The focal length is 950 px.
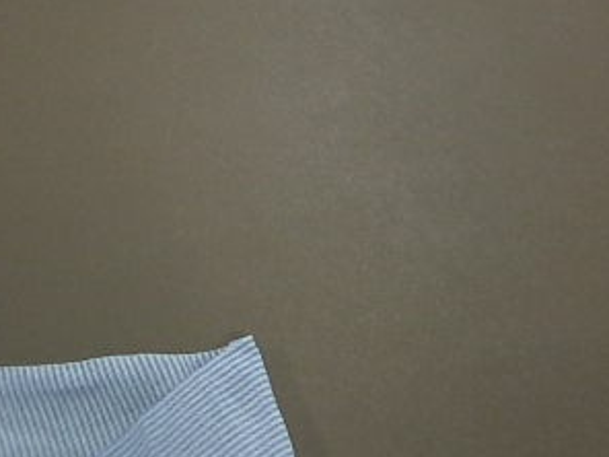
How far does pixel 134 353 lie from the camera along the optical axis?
36.4 cm

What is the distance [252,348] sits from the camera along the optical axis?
35.8 cm

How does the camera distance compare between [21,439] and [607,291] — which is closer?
[21,439]

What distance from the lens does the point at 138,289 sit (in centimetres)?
37.5

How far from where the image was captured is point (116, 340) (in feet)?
1.200

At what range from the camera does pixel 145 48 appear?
428mm

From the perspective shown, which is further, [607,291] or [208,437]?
[607,291]

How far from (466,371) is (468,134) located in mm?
104

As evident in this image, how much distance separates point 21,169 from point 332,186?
0.432 ft

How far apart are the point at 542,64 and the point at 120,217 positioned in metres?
0.198

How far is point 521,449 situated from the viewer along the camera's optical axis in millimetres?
351

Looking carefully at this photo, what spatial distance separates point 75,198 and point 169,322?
2.70 inches

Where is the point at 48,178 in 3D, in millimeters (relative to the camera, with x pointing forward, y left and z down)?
(396, 108, -21)

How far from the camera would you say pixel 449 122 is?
41.3cm

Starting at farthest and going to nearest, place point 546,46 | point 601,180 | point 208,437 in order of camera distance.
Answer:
point 546,46
point 601,180
point 208,437

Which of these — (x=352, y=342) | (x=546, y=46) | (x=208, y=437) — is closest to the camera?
(x=208, y=437)

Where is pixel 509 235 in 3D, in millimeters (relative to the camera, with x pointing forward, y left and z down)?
(389, -82, 2)

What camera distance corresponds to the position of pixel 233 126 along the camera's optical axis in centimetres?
41.0

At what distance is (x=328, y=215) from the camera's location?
1.283ft

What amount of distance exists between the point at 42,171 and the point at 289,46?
125 mm

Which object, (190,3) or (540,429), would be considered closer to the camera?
(540,429)

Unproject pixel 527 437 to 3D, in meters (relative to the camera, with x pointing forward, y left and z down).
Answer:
(0.353, -0.079, 0.074)

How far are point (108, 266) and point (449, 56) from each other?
7.02 inches
